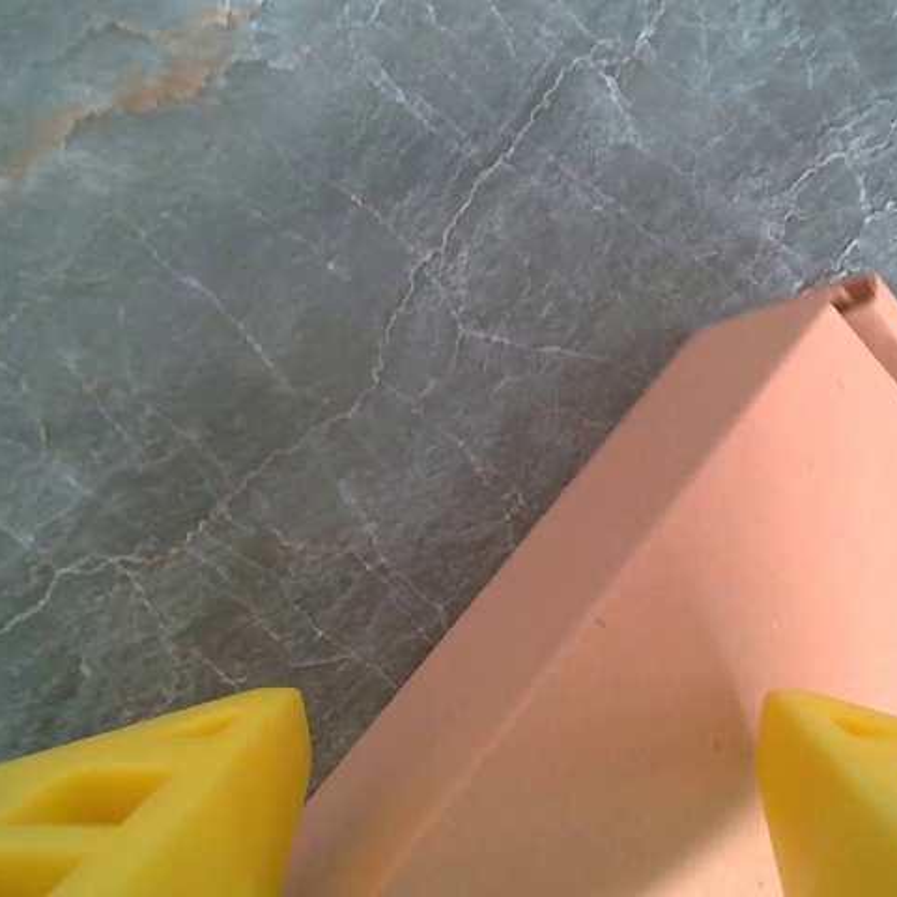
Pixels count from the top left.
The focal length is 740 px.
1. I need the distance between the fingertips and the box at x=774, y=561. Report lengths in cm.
~3.9 centimetres
